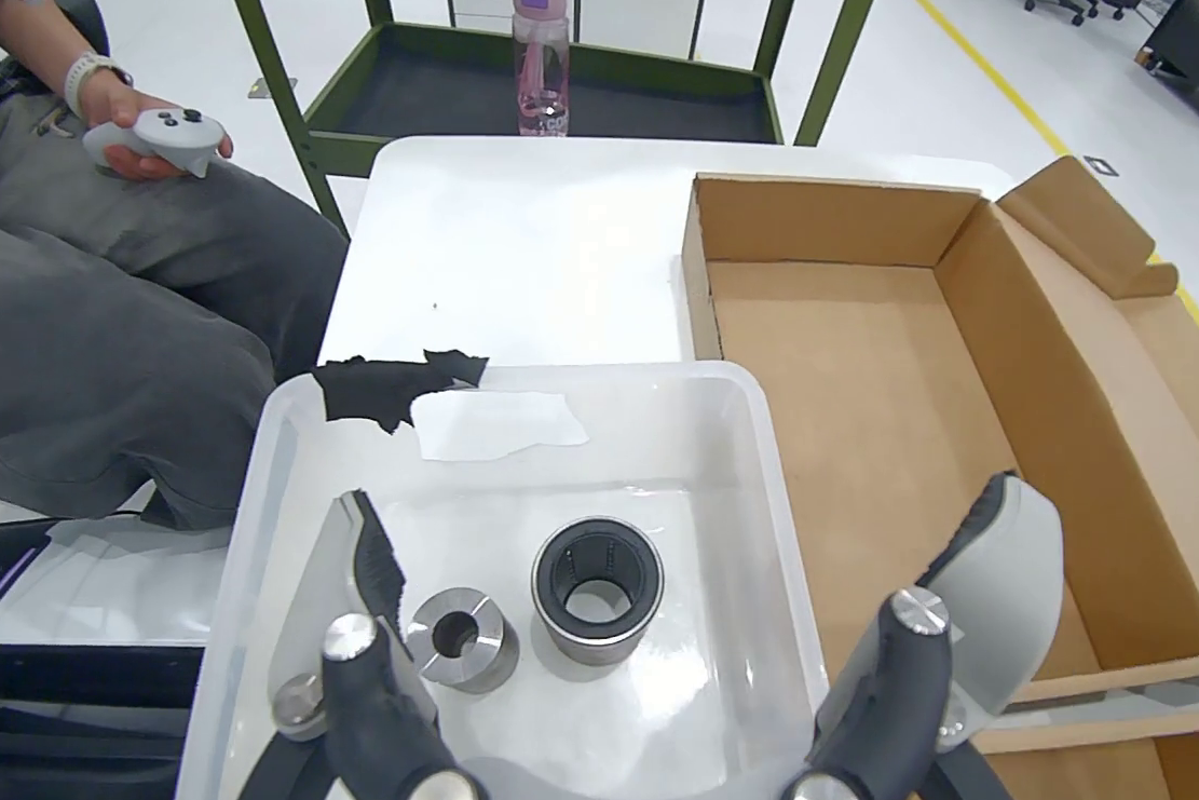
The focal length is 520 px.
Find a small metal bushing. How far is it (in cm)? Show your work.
Pixel: (611, 556)
Endpoints: (538, 556), (651, 620)
Size in pixels = sqrt((651 - 538)^2 + (620 - 556)^2) = 130 px
Actual size: about 5.2 cm
Depth = focal length * actual size / size in pixels = 520 * 5.2 / 130 = 20.8 cm
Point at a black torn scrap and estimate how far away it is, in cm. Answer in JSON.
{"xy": [360, 390], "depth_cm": 20.7}
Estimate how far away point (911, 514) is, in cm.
30.5
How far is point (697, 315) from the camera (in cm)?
33.3
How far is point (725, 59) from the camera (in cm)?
191.1
